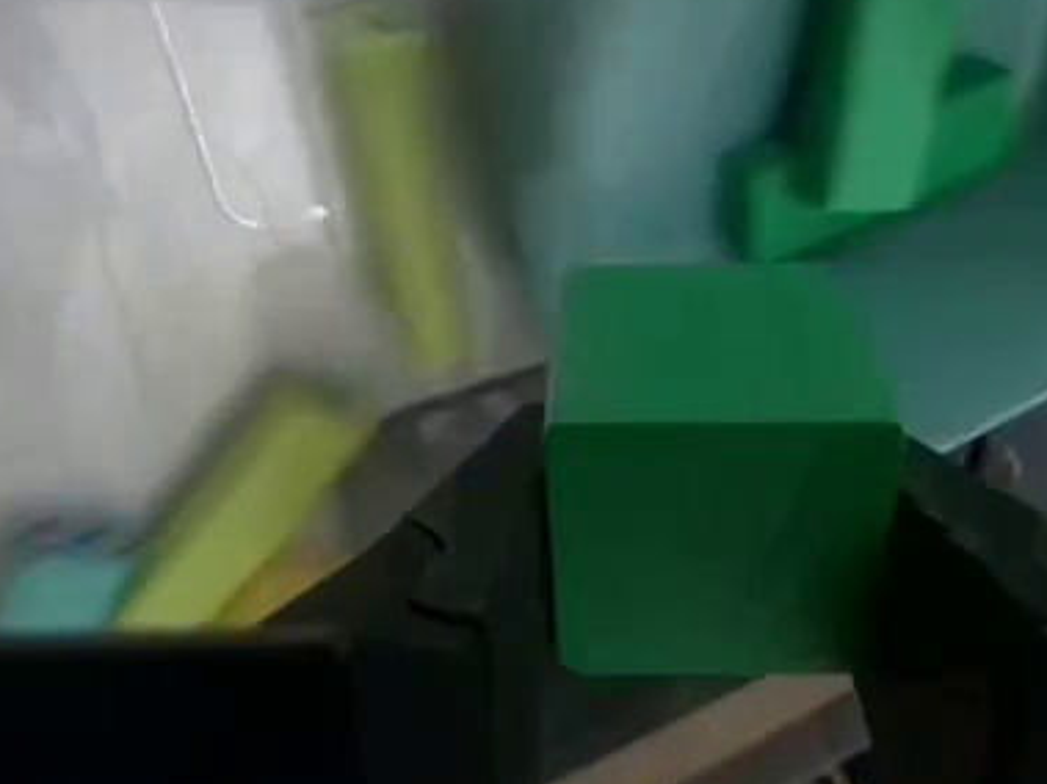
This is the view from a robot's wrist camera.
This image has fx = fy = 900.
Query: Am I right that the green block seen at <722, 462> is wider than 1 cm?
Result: yep
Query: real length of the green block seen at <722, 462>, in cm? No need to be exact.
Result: around 4 cm
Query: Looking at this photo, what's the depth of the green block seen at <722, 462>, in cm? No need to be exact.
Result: around 8 cm
